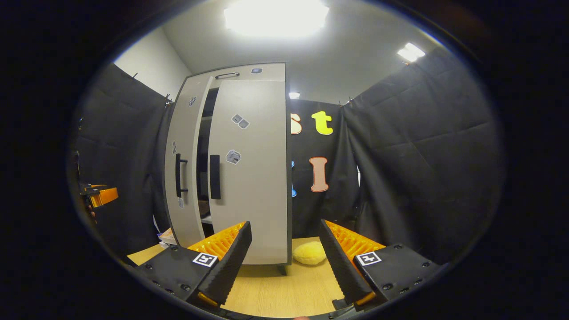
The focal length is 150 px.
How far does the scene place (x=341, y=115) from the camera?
127.8 cm

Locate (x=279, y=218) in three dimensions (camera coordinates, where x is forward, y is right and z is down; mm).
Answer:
(412, -17, 197)

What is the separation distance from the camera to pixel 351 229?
101.4 cm

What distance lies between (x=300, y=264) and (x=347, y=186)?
0.817m

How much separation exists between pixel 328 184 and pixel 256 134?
0.930 metres

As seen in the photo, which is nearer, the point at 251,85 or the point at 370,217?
the point at 251,85

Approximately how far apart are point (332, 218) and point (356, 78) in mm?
1504

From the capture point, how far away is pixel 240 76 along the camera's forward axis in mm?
485

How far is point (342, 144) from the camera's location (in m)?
1.208

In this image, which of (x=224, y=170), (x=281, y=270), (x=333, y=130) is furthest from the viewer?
(x=333, y=130)

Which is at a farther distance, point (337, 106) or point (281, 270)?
point (337, 106)

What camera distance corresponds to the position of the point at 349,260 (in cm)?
6.4

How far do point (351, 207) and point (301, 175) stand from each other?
21.35 inches

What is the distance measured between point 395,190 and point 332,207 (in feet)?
1.900

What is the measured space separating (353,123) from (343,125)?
0.122 m

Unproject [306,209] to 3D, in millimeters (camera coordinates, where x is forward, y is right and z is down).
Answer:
(1097, 181, 425)

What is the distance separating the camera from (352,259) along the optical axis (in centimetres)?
6.5

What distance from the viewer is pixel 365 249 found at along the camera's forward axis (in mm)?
74

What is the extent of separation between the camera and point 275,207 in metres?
0.411

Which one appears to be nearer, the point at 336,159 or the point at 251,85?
the point at 251,85

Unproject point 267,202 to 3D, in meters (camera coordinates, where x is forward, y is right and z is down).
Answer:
(0.406, -0.052, 0.132)

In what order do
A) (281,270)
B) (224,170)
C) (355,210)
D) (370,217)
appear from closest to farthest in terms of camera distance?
1. (224,170)
2. (281,270)
3. (370,217)
4. (355,210)

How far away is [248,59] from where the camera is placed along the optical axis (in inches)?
60.18
